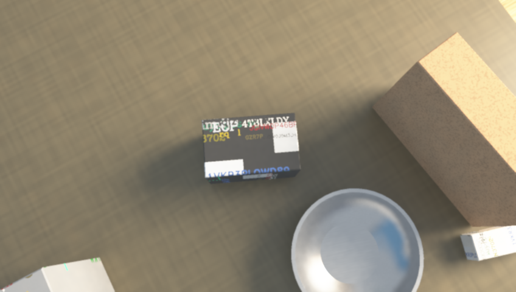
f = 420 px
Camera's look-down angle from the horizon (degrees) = 79
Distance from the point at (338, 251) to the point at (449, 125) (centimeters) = 14.1
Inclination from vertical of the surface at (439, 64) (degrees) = 90
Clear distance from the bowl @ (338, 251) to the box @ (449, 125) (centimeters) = 4.9
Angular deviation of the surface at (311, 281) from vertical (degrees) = 46
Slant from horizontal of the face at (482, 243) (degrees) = 0
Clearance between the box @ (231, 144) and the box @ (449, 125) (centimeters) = 8.0
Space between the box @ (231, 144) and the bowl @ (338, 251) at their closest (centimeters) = 2.8
